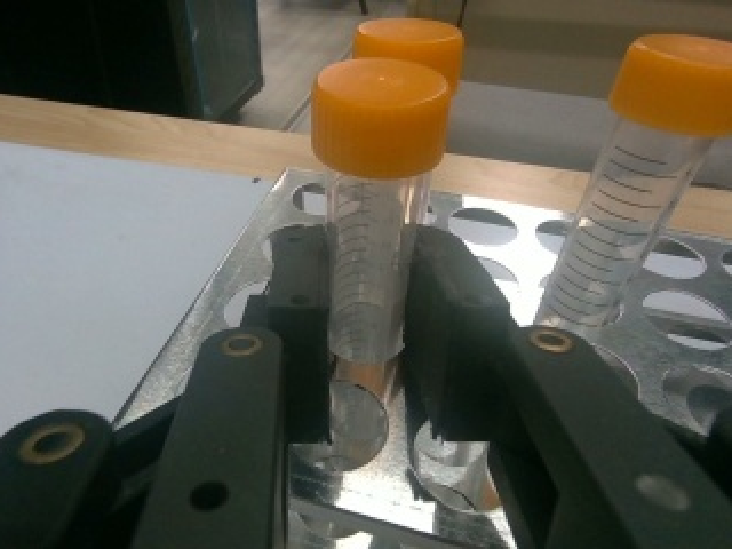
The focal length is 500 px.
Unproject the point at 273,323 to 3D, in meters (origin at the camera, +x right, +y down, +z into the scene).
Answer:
(-0.014, 0.007, 0.075)

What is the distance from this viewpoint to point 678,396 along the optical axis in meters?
0.090

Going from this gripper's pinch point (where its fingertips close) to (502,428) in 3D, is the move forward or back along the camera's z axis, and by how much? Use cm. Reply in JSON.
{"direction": "back", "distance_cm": 3.4}

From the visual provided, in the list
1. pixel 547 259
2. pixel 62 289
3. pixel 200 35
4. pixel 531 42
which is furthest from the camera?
pixel 200 35

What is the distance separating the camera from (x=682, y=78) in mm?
82

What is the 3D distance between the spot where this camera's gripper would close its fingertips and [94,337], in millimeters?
140

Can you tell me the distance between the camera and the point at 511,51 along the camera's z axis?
4.167 ft

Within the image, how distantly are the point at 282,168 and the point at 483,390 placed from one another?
11.32 inches

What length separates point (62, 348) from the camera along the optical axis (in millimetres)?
190

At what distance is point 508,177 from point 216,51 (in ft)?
4.729

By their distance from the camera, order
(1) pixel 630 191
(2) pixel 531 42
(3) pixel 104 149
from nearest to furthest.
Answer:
(1) pixel 630 191 < (3) pixel 104 149 < (2) pixel 531 42

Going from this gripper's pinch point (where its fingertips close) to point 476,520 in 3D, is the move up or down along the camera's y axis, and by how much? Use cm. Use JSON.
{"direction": "down", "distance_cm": 3.0}

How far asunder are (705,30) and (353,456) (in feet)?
4.668

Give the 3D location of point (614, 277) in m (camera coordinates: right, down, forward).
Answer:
(0.051, 0.001, 0.107)

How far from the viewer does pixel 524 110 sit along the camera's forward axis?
2.063 meters

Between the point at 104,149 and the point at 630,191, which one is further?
the point at 104,149

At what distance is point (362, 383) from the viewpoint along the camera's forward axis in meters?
0.093

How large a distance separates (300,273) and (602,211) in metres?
0.062

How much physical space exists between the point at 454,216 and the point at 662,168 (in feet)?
0.190

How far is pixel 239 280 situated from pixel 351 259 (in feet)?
0.169

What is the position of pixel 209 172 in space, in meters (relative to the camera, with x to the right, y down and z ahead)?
(-0.095, -0.061, 0.294)

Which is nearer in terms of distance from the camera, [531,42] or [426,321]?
[426,321]

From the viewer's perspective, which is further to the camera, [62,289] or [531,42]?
[531,42]

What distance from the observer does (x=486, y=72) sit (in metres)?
1.314

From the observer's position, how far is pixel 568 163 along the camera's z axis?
175.1 cm

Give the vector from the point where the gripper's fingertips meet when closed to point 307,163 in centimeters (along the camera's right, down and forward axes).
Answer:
(-4.2, -8.4, 23.4)

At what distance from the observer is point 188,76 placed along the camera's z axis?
137.1 centimetres
